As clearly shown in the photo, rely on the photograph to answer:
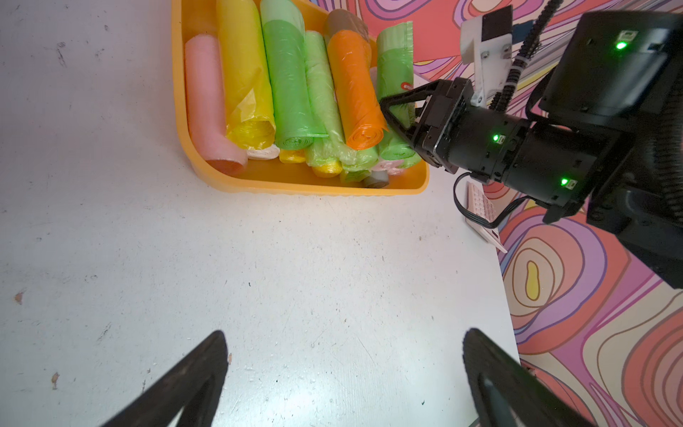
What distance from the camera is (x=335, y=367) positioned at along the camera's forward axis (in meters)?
0.308

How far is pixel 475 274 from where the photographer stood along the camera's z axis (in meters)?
0.547

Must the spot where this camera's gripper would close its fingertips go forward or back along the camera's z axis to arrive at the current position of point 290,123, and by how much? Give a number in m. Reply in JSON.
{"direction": "forward", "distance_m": 0.145}

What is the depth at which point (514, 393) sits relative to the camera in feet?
0.210

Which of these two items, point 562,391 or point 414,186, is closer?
point 414,186

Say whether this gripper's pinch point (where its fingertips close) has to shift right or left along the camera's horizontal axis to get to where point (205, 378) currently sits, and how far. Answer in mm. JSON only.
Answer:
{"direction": "left", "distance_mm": 48}

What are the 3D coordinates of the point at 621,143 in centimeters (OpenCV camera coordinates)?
(20.0, -4.4, 17.1)

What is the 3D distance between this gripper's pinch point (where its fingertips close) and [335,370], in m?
0.254

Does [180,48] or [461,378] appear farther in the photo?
[461,378]

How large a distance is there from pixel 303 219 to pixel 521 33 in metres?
0.303

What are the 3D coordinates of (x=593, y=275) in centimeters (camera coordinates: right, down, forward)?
(55.8, 13.8, 52.9)

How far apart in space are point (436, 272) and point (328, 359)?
0.879 feet

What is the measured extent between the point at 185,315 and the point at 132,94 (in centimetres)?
21.6

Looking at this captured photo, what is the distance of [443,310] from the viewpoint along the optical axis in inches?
17.94

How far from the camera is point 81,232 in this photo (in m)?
0.202

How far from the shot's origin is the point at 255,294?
0.889 feet

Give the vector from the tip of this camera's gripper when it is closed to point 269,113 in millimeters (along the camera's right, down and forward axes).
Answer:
(-70, -136, 131)

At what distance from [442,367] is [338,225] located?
0.307 meters

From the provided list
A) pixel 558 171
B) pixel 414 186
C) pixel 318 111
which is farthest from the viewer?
pixel 414 186

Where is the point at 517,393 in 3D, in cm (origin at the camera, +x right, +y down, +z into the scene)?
(4.6, 4.5, 6.3)

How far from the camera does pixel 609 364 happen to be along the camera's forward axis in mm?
506

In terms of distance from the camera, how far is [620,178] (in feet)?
0.553

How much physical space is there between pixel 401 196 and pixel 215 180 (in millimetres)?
335

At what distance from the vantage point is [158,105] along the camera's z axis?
255 mm

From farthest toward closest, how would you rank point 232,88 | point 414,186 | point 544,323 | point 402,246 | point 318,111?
point 544,323 > point 402,246 > point 414,186 > point 318,111 > point 232,88

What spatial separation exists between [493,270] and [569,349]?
229mm

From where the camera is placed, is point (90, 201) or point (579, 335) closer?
point (90, 201)
